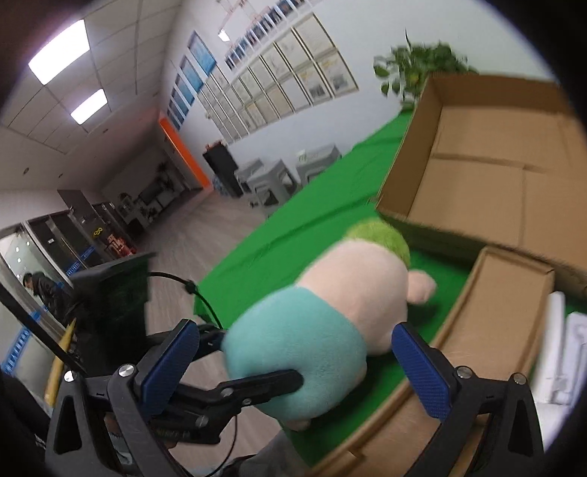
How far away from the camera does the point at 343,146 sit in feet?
5.575

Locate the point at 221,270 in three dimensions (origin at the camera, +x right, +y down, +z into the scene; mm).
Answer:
(-163, 71, 499)

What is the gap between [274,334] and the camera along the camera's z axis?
144 mm

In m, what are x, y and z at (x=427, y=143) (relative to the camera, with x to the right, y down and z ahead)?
(0.206, -0.150, 0.291)

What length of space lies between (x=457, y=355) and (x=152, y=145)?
298.32 inches

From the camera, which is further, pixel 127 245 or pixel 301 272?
pixel 127 245

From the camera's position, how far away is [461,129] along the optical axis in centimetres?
27.0

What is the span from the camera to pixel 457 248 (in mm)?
192

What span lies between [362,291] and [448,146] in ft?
0.928

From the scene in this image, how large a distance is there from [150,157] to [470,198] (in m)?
7.434

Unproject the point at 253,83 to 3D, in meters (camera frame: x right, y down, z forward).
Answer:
(-0.387, -1.506, 1.828)

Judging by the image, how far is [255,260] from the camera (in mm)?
454

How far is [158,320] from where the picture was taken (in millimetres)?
2051

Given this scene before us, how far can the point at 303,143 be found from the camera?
2038mm

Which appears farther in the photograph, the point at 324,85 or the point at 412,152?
the point at 324,85

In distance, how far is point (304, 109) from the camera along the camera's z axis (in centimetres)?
170.2

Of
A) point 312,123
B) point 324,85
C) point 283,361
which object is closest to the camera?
point 283,361

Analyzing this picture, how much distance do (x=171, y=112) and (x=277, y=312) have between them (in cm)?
536.5

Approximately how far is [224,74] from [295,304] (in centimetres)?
270.9

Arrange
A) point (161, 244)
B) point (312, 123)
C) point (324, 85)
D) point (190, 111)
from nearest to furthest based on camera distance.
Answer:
1. point (324, 85)
2. point (312, 123)
3. point (190, 111)
4. point (161, 244)

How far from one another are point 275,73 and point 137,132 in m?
5.216

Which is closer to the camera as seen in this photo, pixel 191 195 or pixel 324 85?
pixel 324 85

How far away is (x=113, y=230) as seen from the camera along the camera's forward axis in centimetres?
479.4
